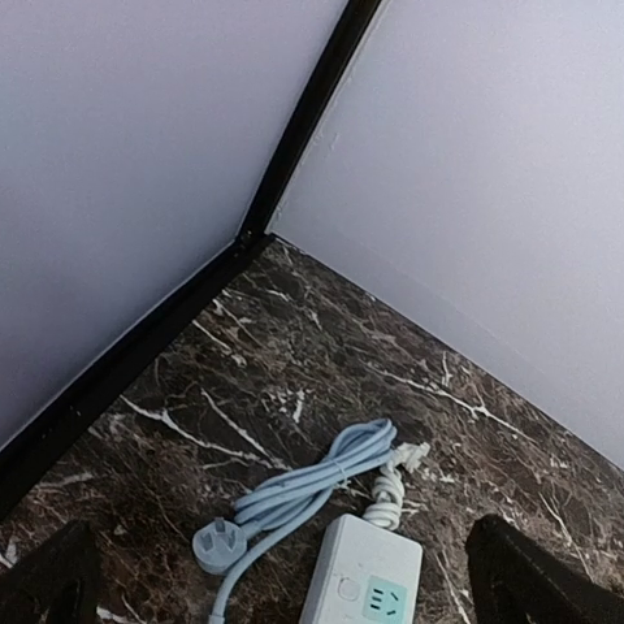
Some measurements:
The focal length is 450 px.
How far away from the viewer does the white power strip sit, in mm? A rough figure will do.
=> 277 millimeters
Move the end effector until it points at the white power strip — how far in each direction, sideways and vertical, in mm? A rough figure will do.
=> right 59 millimeters, then down 198 millimeters
